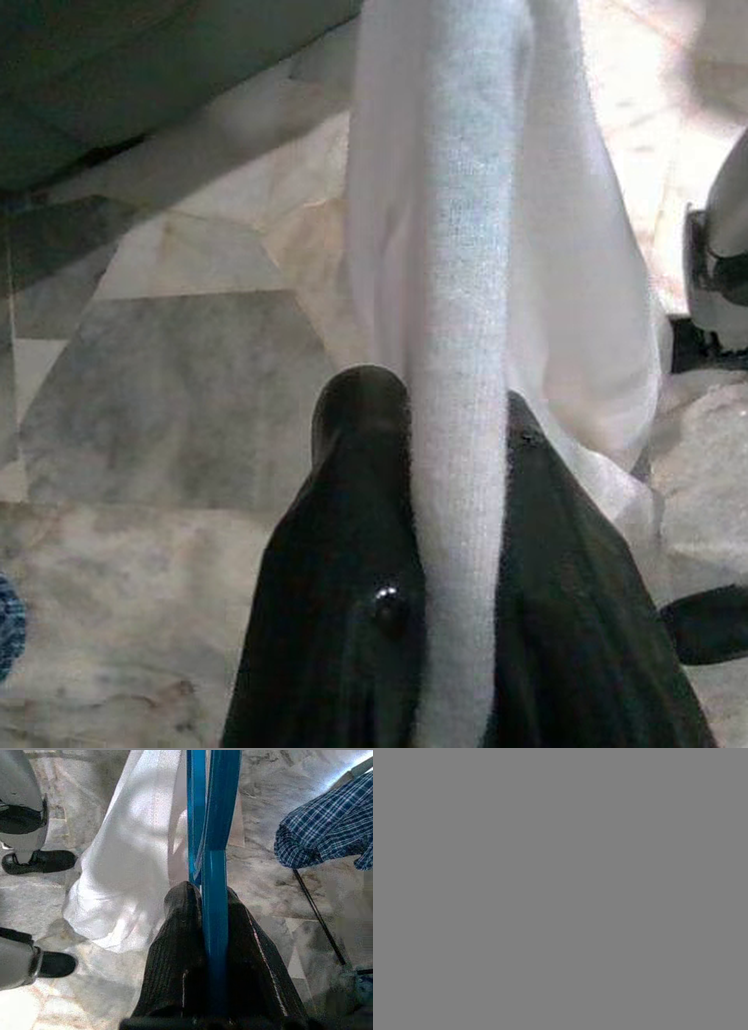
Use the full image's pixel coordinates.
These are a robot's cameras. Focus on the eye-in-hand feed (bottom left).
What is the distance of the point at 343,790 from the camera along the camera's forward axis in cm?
39.9

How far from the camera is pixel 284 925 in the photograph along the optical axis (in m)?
0.95

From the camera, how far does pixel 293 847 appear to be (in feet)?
1.67

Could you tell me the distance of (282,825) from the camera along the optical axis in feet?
1.58

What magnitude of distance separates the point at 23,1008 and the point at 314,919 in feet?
3.53

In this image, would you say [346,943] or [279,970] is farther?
[346,943]

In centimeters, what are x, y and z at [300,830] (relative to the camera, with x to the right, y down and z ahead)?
(21.3, -10.6, 43.5)

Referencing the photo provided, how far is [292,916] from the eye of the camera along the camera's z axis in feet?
3.22

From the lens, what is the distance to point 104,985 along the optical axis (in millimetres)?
669

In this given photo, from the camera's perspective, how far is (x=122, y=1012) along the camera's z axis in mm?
665

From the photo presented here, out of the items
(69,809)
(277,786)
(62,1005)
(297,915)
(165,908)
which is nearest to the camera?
(165,908)

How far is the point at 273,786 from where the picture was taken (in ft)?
3.93

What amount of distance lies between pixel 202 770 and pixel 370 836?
45.7 cm

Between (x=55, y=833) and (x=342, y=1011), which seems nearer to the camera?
(x=55, y=833)

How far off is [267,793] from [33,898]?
3.615 ft

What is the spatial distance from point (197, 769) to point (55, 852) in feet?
2.32

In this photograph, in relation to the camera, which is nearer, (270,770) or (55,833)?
(55,833)

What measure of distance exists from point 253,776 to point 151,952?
1.29m

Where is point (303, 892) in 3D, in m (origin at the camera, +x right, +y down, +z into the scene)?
(0.528, 0.024, 1.046)

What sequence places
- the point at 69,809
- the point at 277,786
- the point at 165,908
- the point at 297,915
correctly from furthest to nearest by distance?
1. the point at 277,786
2. the point at 297,915
3. the point at 69,809
4. the point at 165,908

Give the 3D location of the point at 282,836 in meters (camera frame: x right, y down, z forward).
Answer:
(0.215, -0.114, 0.519)

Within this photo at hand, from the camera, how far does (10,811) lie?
359mm

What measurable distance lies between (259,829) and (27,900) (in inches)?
36.79
